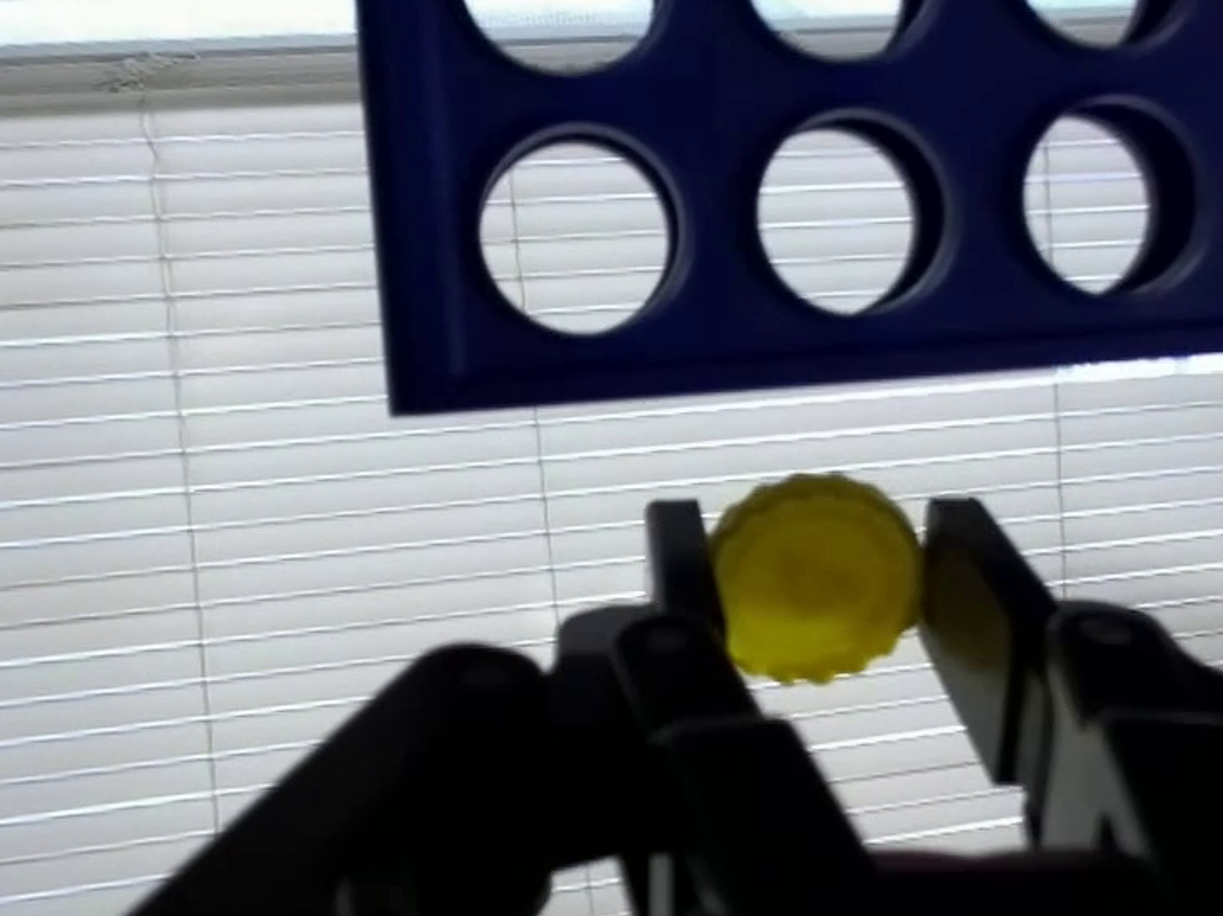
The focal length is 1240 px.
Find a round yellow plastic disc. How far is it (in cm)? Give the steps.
Location: (812, 543)
Opposite edges: (800, 475), (837, 674)
Size in pixels = √((837 − 800)² + (674 − 475)²) = 202 px
Real size ≈ 2.8 cm
Distance from the camera = focal length × real size ÷ size in pixels = 1240 × 2.8 ÷ 202 = 17.2 cm
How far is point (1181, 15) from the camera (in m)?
0.161
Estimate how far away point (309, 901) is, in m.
0.089
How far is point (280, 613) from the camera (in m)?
0.672
